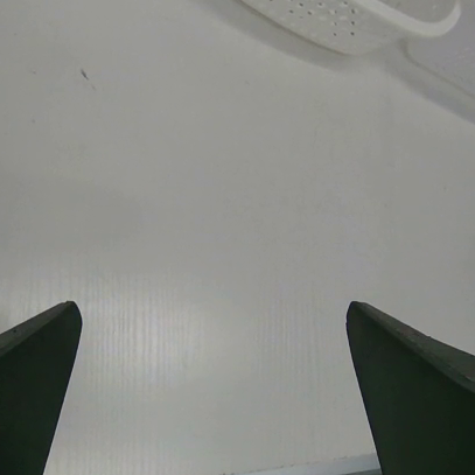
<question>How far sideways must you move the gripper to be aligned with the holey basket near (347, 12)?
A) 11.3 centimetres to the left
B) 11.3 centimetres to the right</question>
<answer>B</answer>
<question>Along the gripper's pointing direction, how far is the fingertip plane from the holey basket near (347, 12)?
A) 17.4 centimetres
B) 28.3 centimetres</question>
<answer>B</answer>
